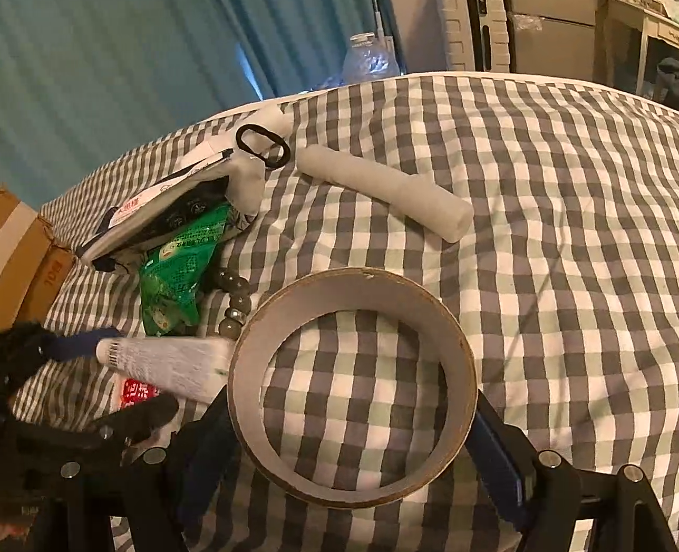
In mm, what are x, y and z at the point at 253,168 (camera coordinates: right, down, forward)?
(-49, -62, 175)

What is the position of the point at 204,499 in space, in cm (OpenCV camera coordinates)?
(-3.5, 5.5, 6.3)

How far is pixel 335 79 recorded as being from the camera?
1.415 meters

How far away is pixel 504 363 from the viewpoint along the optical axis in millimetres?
112

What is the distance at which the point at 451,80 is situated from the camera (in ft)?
0.654

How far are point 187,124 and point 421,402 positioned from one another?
1582 millimetres

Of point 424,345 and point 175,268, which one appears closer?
point 424,345

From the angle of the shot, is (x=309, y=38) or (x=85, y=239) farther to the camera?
(x=309, y=38)

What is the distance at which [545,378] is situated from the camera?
103mm

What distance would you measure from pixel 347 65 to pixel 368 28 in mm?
538

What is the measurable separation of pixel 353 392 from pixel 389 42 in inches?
71.90

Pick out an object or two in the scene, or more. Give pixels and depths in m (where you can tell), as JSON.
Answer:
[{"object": "cardboard ring", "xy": [353, 388]}, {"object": "checked cloth", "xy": [591, 267], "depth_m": 0.121}]

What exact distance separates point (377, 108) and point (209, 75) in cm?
170.4

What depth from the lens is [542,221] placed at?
0.140 meters

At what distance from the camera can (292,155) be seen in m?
0.236

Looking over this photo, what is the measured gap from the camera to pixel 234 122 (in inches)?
11.01

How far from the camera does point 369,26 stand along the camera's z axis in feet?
4.532

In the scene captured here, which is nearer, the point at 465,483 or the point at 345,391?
the point at 465,483
